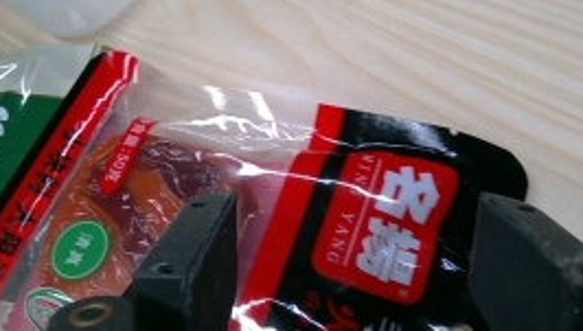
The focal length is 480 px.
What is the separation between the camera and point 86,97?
0.175 metres

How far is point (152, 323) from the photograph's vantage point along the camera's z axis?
6.7cm

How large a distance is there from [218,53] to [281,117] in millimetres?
41

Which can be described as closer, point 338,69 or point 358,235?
point 358,235

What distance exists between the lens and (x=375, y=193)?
13.1 centimetres

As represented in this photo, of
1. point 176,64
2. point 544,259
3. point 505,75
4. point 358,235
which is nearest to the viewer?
point 544,259

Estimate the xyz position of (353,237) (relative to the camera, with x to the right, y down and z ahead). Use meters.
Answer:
(0.017, 0.020, 0.128)

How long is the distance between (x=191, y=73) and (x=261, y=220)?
8.0 centimetres

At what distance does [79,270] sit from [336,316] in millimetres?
72

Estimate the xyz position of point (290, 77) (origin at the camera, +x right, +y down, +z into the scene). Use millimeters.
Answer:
(0, -32, 179)

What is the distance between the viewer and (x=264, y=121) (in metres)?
0.172

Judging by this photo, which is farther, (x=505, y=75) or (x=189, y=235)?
(x=505, y=75)

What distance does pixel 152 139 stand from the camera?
151 mm

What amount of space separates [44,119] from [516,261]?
16.1 centimetres

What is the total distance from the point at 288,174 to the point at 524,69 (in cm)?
9.6

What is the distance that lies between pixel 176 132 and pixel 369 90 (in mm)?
69

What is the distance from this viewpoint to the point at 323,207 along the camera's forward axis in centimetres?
13.2

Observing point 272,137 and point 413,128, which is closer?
point 413,128

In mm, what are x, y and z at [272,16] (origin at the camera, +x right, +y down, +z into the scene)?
(-7, -60, 196)

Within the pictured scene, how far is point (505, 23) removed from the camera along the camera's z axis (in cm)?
17.8

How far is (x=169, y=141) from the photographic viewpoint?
151 mm

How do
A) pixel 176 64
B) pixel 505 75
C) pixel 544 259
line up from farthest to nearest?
pixel 176 64 → pixel 505 75 → pixel 544 259

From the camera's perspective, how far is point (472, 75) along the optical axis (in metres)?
0.169
